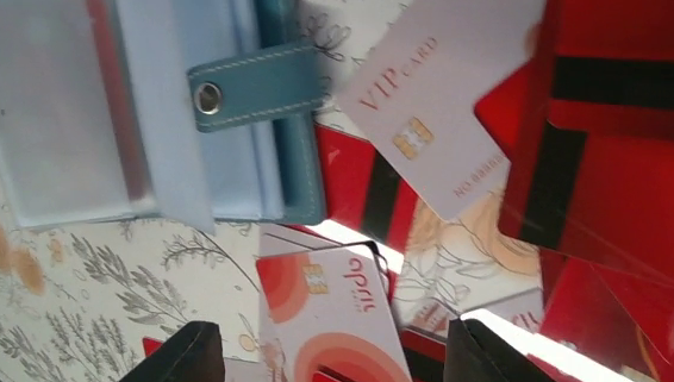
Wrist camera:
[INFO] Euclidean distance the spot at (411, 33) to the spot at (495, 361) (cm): 10.1
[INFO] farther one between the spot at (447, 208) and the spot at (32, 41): spot at (32, 41)
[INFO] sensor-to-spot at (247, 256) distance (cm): 20.9
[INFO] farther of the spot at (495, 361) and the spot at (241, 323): spot at (241, 323)
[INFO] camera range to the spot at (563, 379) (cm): 15.1
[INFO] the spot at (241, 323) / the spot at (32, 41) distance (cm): 14.1
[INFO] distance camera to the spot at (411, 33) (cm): 14.7
